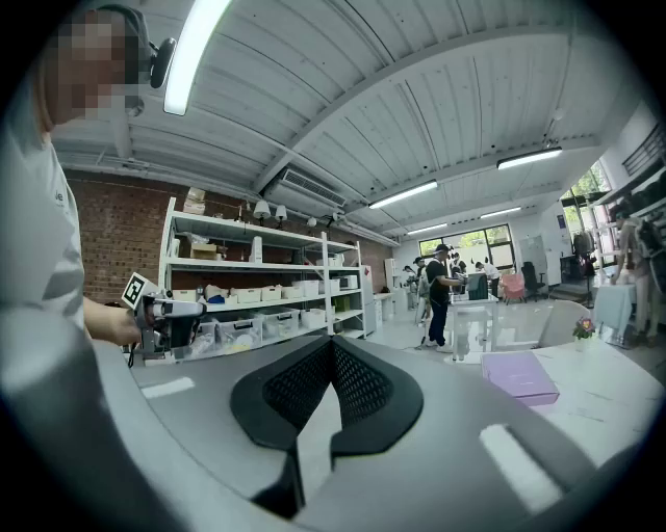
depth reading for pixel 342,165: 2.22 metres
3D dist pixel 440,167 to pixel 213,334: 3.84 metres
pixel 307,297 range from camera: 2.06 metres
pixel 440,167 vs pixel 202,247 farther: Pixel 440,167
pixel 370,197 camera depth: 3.17 metres
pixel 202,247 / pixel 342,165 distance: 2.17 metres
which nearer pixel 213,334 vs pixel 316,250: Pixel 213,334
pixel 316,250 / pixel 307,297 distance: 1.32 metres
